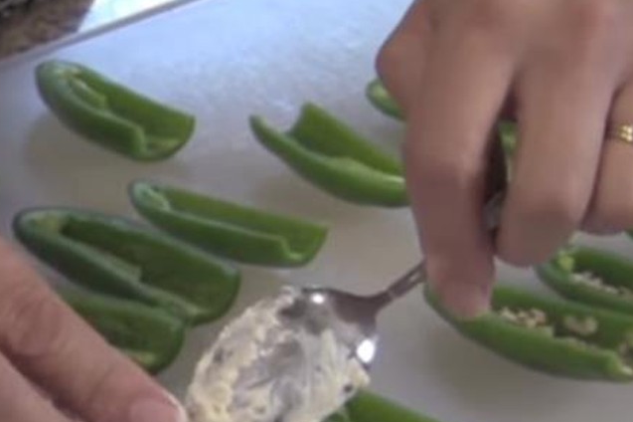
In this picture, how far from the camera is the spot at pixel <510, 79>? Roughly 77.2cm from the viewpoint.
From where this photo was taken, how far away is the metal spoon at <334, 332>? Maybe 81.1cm.
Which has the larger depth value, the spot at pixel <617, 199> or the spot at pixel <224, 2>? I think the spot at pixel <224, 2>.
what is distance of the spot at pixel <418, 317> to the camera About 87.4cm from the camera.
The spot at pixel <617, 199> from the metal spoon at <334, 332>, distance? Roughly 8.4cm in a straight line.
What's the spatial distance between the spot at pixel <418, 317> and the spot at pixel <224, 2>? That's roughly 20.7cm.
